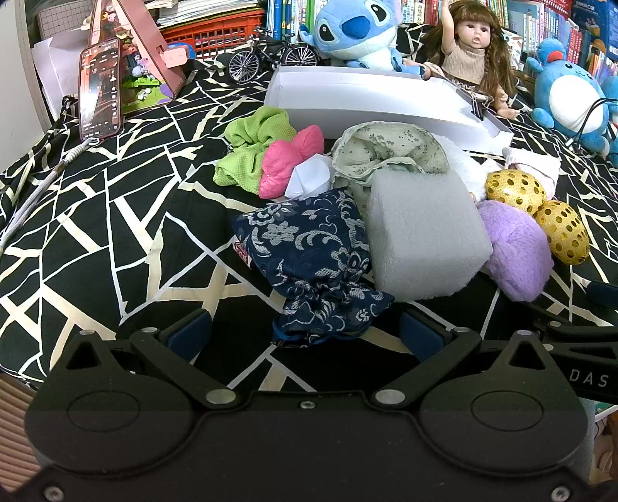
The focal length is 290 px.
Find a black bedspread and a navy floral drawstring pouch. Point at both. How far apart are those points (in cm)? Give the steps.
Black bedspread: pixel (116, 239), depth ≈ 18.8 cm
Navy floral drawstring pouch: pixel (309, 263), depth ≈ 14.1 cm
Gap across the image ≈ 14.9 cm
Depth gap = 18.8 - 14.1 = 4.7 cm
Total distance = sqrt(gap across the image^2 + depth gap^2) = sqrt(14.9^2 + 4.7^2) = 15.6 cm
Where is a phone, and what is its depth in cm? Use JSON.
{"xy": [99, 90], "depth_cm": 30.5}
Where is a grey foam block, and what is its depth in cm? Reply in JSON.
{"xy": [421, 236], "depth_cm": 13.1}
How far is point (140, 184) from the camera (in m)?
0.235
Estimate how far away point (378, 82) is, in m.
0.424
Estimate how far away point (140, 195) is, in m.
0.224
